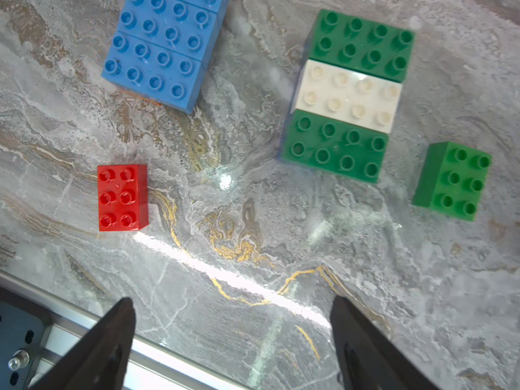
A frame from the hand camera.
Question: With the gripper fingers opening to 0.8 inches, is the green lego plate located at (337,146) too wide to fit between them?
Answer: Yes.

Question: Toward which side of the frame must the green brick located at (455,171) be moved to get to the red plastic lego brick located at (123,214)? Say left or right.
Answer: left

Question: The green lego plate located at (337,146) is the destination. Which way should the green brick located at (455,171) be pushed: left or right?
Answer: left

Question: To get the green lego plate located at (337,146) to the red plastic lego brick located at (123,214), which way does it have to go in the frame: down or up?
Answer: down

